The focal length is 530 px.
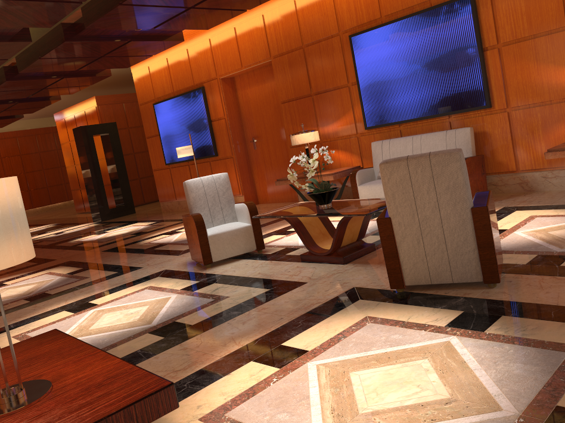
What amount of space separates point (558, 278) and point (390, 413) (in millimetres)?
1842

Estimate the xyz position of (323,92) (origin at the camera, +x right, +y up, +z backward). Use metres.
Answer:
(0.68, 1.95, -8.57)

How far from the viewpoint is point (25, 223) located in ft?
5.79

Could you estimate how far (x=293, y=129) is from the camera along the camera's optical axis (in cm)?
922

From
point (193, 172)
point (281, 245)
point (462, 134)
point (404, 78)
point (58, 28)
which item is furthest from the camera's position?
point (193, 172)

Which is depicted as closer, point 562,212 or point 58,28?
point 562,212

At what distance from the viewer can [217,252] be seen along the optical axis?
5.80m

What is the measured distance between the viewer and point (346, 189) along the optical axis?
8.74 metres

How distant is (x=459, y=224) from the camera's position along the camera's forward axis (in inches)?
135

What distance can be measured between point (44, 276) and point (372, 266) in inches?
190

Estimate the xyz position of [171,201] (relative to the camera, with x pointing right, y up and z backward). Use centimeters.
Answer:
(-265, 23, -1269)

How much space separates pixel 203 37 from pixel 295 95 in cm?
275

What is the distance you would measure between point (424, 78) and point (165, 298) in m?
4.61

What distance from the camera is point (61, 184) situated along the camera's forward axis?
80.2 ft

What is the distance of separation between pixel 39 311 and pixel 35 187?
66.8 feet

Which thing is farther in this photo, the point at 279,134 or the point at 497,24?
the point at 279,134

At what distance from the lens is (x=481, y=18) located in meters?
6.47

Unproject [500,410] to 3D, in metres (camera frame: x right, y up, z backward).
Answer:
(0.88, -0.80, -2.14)

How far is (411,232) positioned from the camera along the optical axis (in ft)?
11.8

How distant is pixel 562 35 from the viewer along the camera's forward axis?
19.3ft

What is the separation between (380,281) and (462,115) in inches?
147

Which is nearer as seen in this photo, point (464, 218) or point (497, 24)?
point (464, 218)

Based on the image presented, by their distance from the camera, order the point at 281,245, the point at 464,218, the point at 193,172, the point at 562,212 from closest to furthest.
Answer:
the point at 464,218 → the point at 562,212 → the point at 281,245 → the point at 193,172
